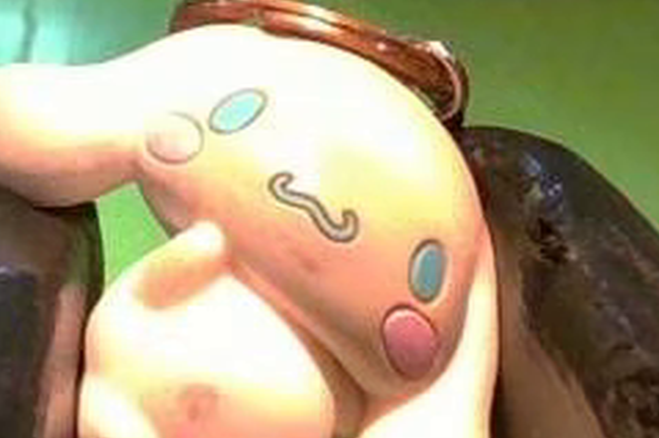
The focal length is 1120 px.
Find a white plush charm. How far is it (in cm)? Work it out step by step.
Position in the image: (312, 307)
Endpoints: (88, 354), (493, 270)
Apparent span = √((493 - 88)² + (354 - 270)²) = 414 px
True span ≈ 3.0 cm
Distance from the camera = focal length · true span / apparent span = 1120 · 3.0 / 414 = 8.1 cm
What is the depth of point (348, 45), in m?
0.087
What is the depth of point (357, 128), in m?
0.080
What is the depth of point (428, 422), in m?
0.082
